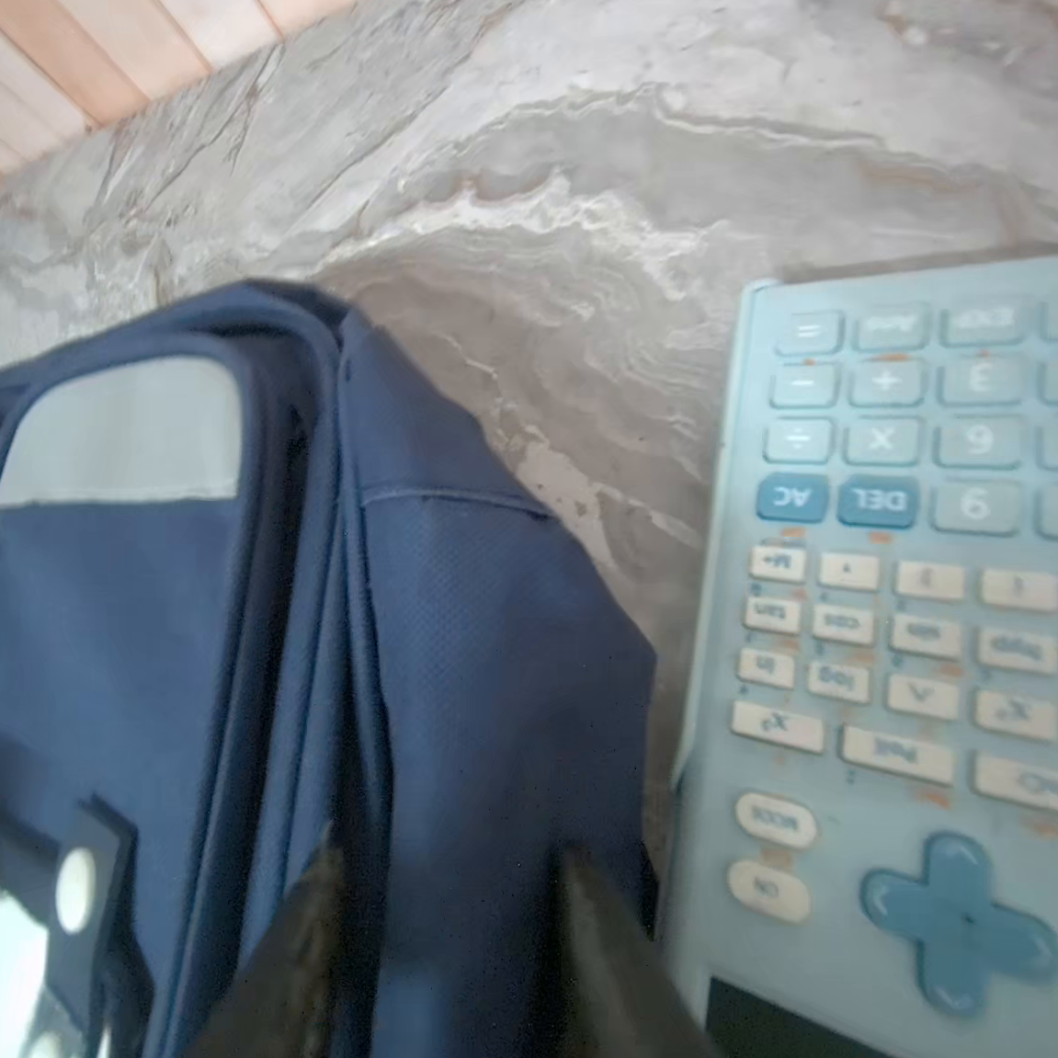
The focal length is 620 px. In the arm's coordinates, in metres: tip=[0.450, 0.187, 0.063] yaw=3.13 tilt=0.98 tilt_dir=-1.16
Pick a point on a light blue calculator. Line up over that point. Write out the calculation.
Light blue calculator: at (1026, 772)
Going straight down, the gripper lands at: (441, 877)
Error right in the picture ≈ 0.079 m
Error up in the picture ≈ 0.013 m
Picture right, in the arm's axes = (cos(yaw), sin(yaw)) = (cos(3.13), sin(3.13)) = (-1.000, 0.012)
Picture up, in the arm's axes = (-sin(yaw), cos(yaw)) = (-0.012, -1.000)
Move = error right × picture right + error up × picture up = 0.079 × (-1.000, 0.012) + 0.013 × (-0.012, -1.000) = (-0.079, -0.012) m
Goal = tip + move = (0.450, 0.187) + (-0.079, -0.012) = (0.371, 0.175) m
Length of the move = √((-0.079)² + (-0.012)²) = 0.080 m
Already lined up (within 0.02 m)? 0.080 ≥ 0.02, so no
